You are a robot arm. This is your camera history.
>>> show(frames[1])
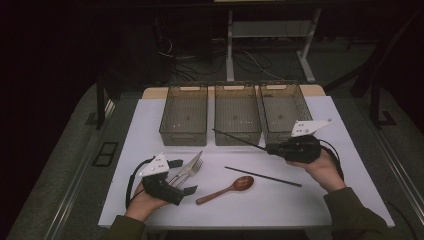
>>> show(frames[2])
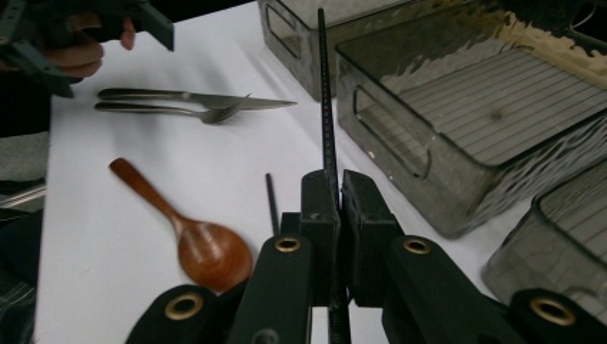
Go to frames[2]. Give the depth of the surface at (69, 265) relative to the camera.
226 mm
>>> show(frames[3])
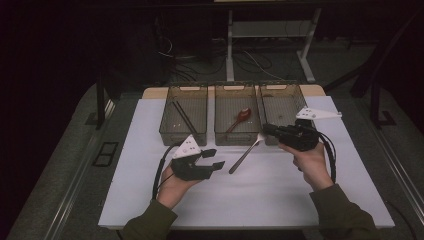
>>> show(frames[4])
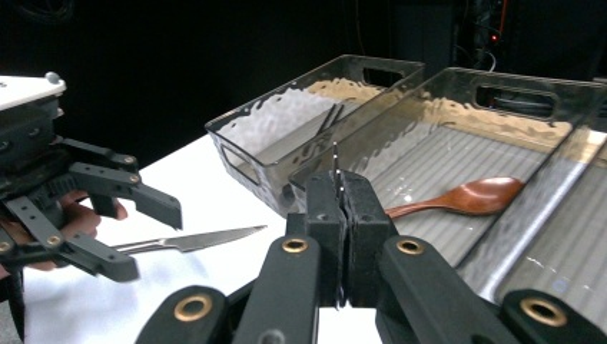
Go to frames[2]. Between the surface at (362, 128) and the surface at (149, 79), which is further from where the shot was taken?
The surface at (149, 79)
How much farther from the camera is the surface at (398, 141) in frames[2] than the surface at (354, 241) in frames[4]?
171 mm
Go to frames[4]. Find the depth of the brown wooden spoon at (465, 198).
284 mm
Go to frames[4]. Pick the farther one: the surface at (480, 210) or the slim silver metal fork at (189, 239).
The slim silver metal fork at (189, 239)
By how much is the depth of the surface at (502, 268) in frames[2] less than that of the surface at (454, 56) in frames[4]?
1122 mm
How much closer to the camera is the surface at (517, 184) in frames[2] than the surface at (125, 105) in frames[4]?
794 mm
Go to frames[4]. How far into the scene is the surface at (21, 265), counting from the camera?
179 mm
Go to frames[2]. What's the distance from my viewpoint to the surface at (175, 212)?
233 mm
